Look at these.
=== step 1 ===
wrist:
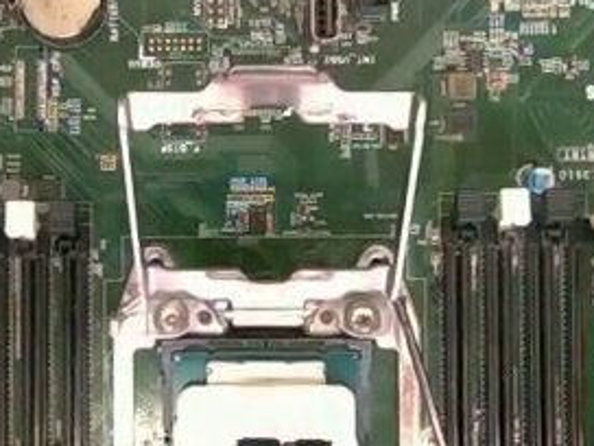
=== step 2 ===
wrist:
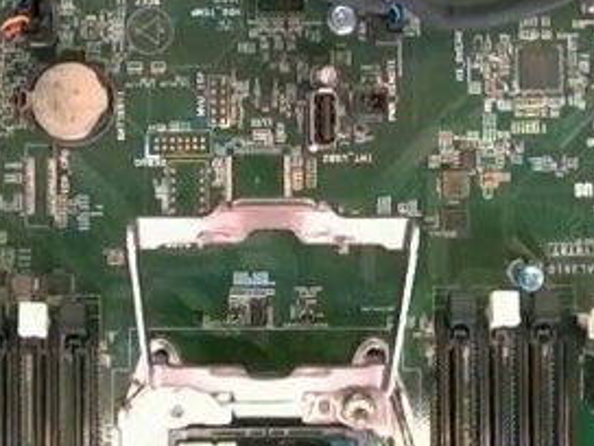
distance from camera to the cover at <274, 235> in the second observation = 8.9 inches.
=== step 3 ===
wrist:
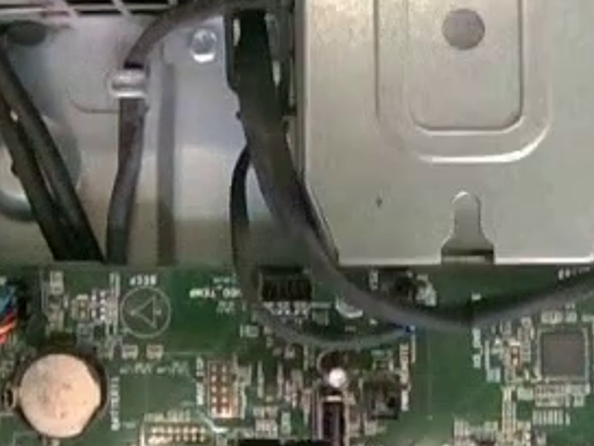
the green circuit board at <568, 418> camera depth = 8.7 inches.
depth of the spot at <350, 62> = 5.2 inches.
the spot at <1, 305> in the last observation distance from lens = 8.3 inches.
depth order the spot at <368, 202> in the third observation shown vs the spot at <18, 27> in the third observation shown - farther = The spot at <18, 27> in the third observation shown.
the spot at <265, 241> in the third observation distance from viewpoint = 8.8 inches.
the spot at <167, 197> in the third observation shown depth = 8.9 inches.
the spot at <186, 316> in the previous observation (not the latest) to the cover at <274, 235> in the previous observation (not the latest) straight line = 1.2 inches.
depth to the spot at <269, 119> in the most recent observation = 5.6 inches.
